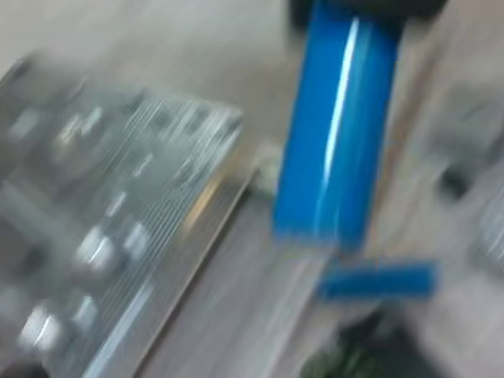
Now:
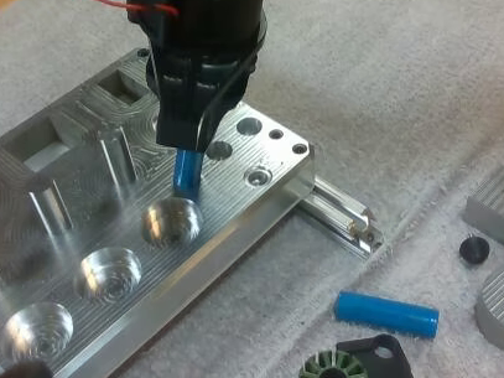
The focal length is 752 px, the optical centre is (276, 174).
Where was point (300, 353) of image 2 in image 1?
[300, 348]
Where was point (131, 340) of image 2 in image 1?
out of view
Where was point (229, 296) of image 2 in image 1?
[203, 309]
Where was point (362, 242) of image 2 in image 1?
hidden
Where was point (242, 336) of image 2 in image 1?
[228, 351]
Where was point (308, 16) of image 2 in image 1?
out of view
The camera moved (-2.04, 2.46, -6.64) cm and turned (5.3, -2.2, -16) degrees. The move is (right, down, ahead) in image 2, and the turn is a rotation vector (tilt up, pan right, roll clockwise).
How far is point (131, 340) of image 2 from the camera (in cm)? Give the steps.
In image 1: out of view, so can't triangulate
Depth by eye: about 44.1 cm
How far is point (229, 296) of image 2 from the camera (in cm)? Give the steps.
In image 1: (203, 309)
Lens distortion: small
With the camera's turn undone = (203, 309) rotated by (-5.3, 2.2, 16) degrees = (186, 359)
Shift in y = 359 - 296 = 63 px
Pixels from centre = 359 - 174 = 185 px
Depth = (focal length * move down - pixels from centre * move ahead) / shift = (752 * 2.46 - 185 * (-6.64)) / 63 = (1849.92 - (-1228.4)) / 63 = 3078.32 / 63 = 48.9 cm
